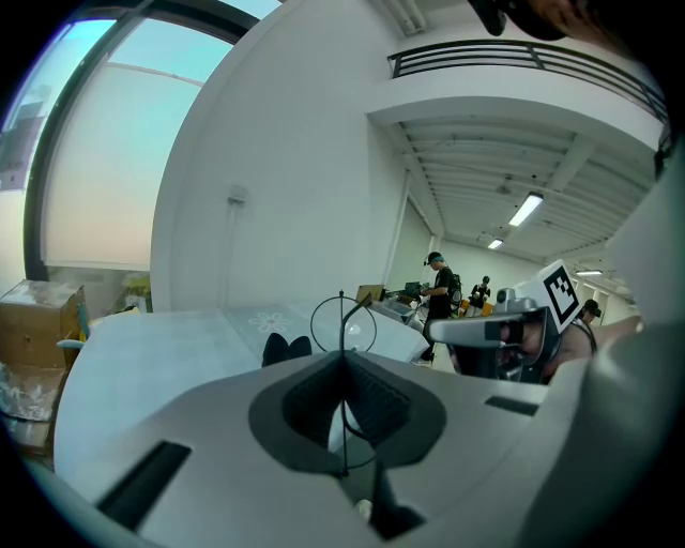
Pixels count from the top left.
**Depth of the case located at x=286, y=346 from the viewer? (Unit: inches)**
16.7

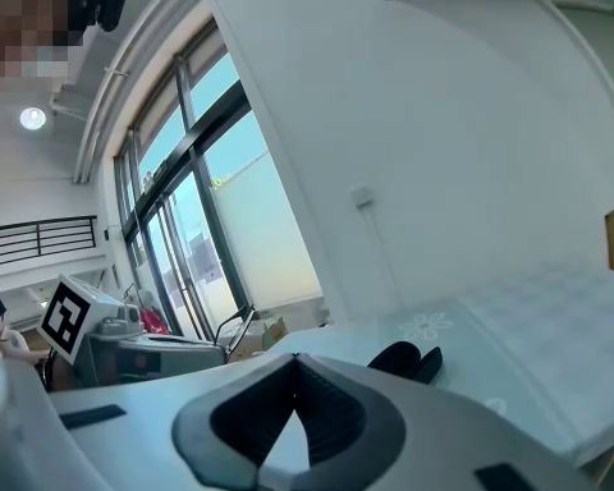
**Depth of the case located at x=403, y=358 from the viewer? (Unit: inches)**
13.8

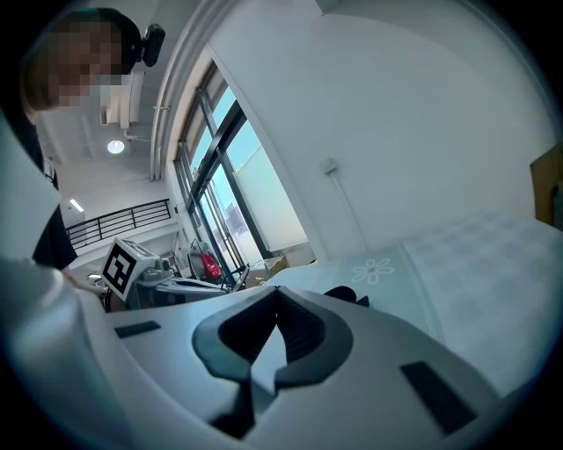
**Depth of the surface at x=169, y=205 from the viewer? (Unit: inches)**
145.3

